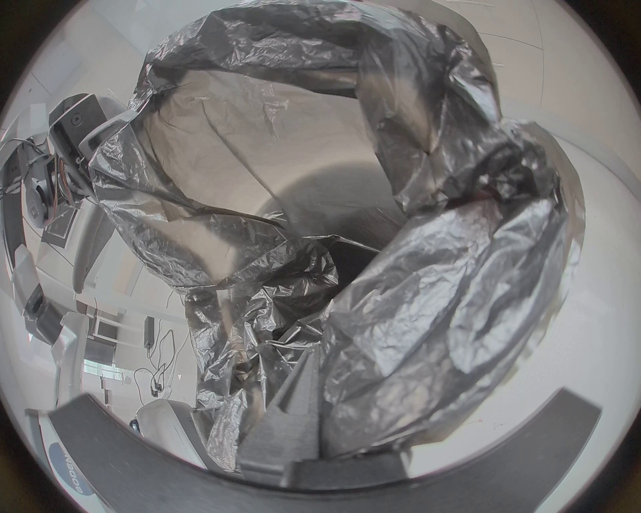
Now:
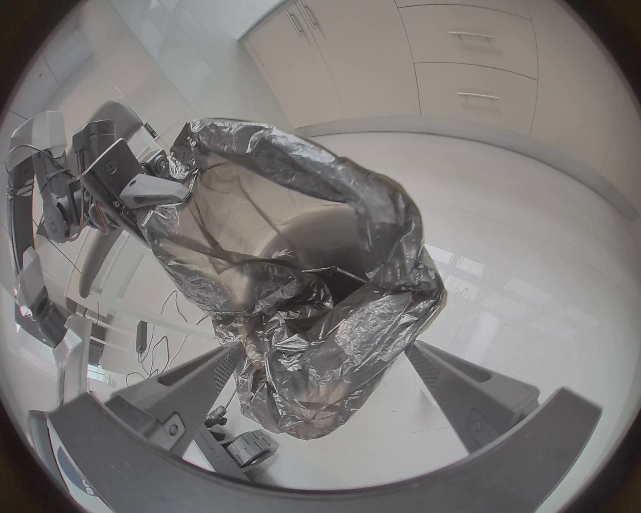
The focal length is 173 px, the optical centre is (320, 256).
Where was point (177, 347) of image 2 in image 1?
[182, 340]
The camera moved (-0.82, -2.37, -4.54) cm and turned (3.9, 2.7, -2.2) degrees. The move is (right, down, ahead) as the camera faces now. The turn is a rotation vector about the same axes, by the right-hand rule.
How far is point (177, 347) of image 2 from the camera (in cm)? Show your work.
Match in image 1: (182, 340)
Lens distortion: too large to triangulate
Estimated depth ≈ 56.3 cm
